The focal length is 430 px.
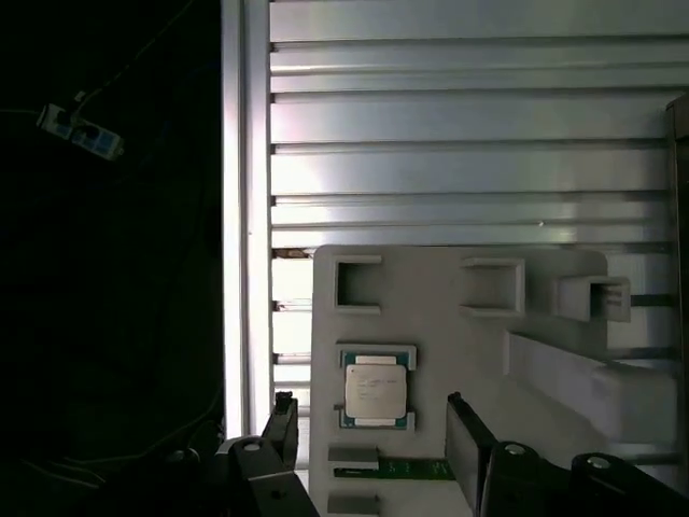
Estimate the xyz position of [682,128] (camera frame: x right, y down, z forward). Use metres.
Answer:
(0.238, -0.097, 0.296)

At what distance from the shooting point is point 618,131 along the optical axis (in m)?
0.318

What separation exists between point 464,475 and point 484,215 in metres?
0.234

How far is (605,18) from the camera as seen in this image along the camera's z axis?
31.9 cm

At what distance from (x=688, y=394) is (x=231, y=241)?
1.135 feet

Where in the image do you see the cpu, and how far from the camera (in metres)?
(374, 390), 0.298 metres

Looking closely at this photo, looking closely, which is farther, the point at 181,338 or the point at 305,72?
the point at 181,338

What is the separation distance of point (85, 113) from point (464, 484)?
1369mm

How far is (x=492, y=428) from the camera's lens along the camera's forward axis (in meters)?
0.311

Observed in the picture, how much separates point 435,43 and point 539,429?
299mm

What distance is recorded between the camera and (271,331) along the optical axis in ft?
1.062

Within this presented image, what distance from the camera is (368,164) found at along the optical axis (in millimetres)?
323

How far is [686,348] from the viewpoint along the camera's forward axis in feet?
0.978

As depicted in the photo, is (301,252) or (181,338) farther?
(181,338)

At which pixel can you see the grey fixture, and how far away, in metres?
[431, 291], 0.314 metres

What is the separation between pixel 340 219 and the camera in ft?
1.059

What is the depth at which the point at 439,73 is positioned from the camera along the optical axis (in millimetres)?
323

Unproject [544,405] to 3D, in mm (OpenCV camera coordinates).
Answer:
(148, 102, 311)
